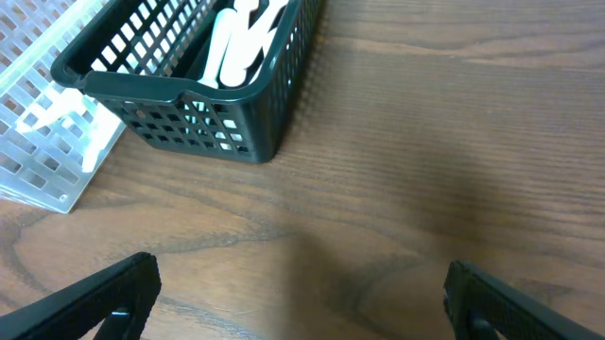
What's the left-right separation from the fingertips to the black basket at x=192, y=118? It's 64 mm to the left.
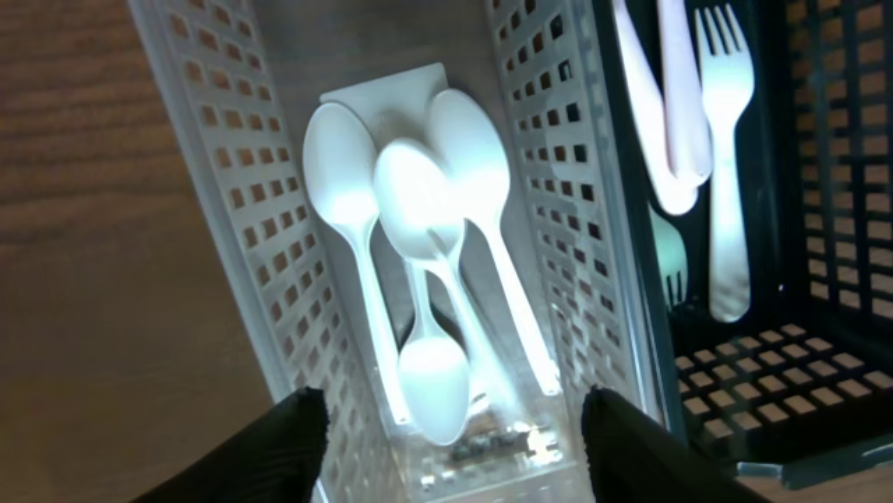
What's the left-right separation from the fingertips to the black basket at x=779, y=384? It's 146 mm to the right.
